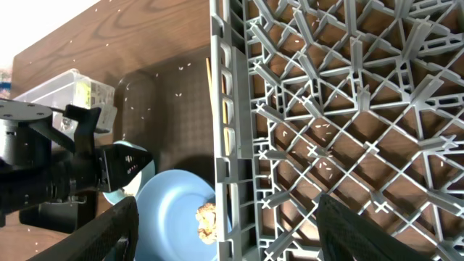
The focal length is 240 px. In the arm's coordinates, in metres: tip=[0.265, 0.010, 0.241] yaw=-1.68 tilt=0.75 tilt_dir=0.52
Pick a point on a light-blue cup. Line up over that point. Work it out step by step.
Light-blue cup: at (147, 176)
Where the gripper would land: (320, 182)
Gap right in the image ≈ -0.293 m
Gap up in the image ≈ 0.001 m
Image right, in the arm's axes = (cos(yaw), sin(yaw)) = (cos(-1.68), sin(-1.68)) = (-0.109, -0.994)
Image up, in the arm's axes = (-sin(yaw), cos(yaw)) = (0.994, -0.109)
Move = gap right × image right + gap up × image up = -0.293 × (-0.109, -0.994) + 0.001 × (0.994, -0.109) = (0.033, 0.291) m
Goal = tip + move = (0.265, 0.010) + (0.033, 0.291) = (0.298, 0.301) m
Length of the move = √(0.033² + 0.291²) = 0.293 m
Lined up before moving (within 0.02 m)? 0.293 ≥ 0.02, so no
